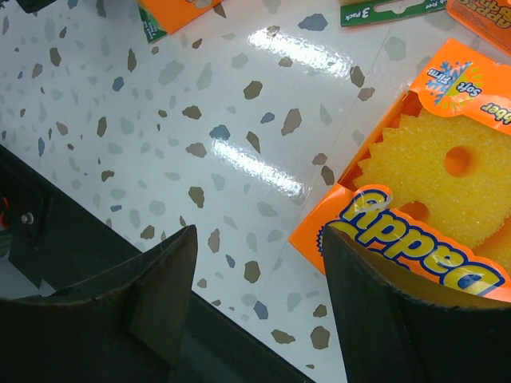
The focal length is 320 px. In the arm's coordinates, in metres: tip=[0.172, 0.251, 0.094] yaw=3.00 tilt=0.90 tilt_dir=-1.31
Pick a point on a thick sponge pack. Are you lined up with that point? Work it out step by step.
Thick sponge pack: pixel (448, 165)
Going straight down, the gripper lands at: (311, 214)
Offset right in the image ≈ 0.080 m
Offset up in the image ≈ 0.033 m
Image right, in the arm's axes = (cos(yaw), sin(yaw)) = (cos(3.00), sin(3.00)) = (-0.990, 0.141)
Image up, in the arm's axes = (-sin(yaw), cos(yaw)) = (-0.141, -0.990)
Move = offset right × image right + offset up × image up = 0.080 × (-0.990, 0.141) + 0.033 × (-0.141, -0.990) = (-0.084, -0.021) m
Goal = tip + move = (0.172, 0.251) + (-0.084, -0.021) = (0.088, 0.230) m
Distance to move = √((-0.084)² + (-0.021)²) = 0.087 m
Lined up (within 0.02 m)? 0.087 ≥ 0.02, so no
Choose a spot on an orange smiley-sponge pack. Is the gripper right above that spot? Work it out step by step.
Orange smiley-sponge pack: pixel (421, 195)
Going straight down, the gripper lands at: (311, 214)
Offset right in the image ≈ 0.069 m
Offset up in the image ≈ 0.018 m
Image right, in the arm's axes = (cos(yaw), sin(yaw)) = (cos(3.00), sin(3.00)) = (-0.990, 0.141)
Image up, in the arm's axes = (-sin(yaw), cos(yaw)) = (-0.141, -0.990)
Move = offset right × image right + offset up × image up = 0.069 × (-0.990, 0.141) + 0.018 × (-0.141, -0.990) = (-0.071, -0.008) m
Goal = tip + move = (0.172, 0.251) + (-0.071, -0.008) = (0.101, 0.243) m
Distance to move = √((-0.071)² + (-0.008)²) = 0.071 m
Lined up (within 0.02 m)? 0.071 ≥ 0.02, so no
